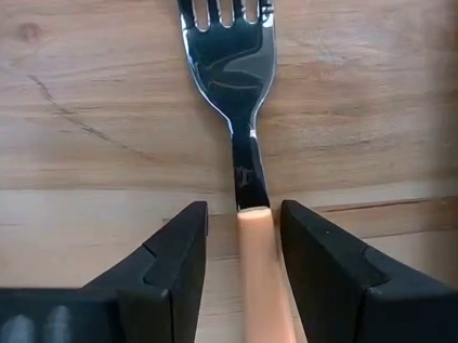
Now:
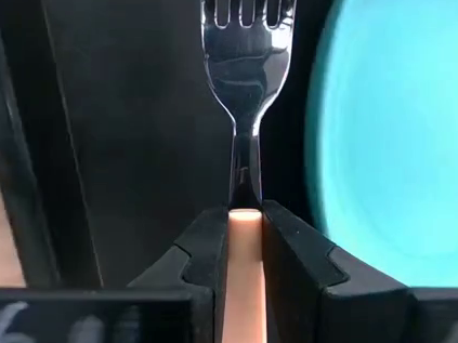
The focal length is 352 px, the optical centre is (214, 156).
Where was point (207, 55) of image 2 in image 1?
moved
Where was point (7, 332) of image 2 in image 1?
on the gripper
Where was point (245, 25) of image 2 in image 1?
moved
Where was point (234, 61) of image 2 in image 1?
moved
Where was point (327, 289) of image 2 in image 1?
on the gripper
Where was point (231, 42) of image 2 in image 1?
moved
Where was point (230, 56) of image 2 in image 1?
moved
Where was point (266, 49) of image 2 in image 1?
moved
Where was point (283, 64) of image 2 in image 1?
moved
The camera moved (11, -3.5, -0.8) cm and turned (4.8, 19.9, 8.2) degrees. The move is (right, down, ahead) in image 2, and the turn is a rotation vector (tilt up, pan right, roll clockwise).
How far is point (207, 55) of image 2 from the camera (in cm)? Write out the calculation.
Match in image 1: it moved, so can't triangulate
Depth ≈ 9.5 cm
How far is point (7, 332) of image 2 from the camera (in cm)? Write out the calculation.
Match in image 1: it moves with the camera, so can't triangulate
Depth ≈ 3.6 cm
